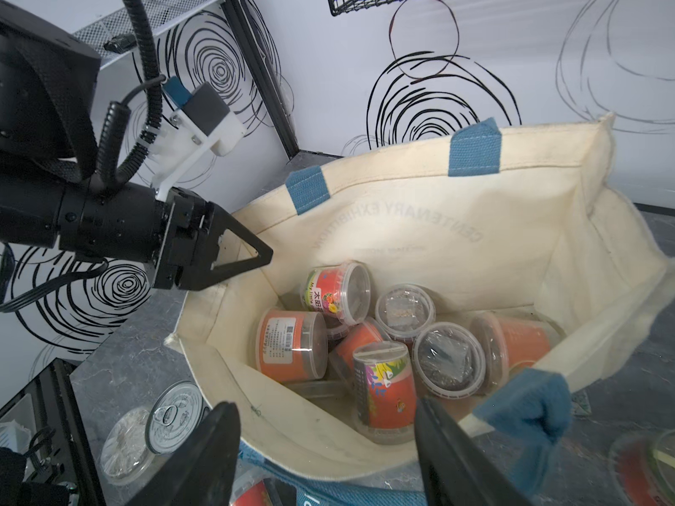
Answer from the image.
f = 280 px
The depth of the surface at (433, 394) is 11in.
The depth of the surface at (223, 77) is 26in.
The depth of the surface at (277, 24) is 25in.
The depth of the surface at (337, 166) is 11in.
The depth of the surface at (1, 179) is 6in.
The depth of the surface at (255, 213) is 11in.
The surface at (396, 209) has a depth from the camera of 12in.
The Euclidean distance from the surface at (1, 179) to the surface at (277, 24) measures 26in.
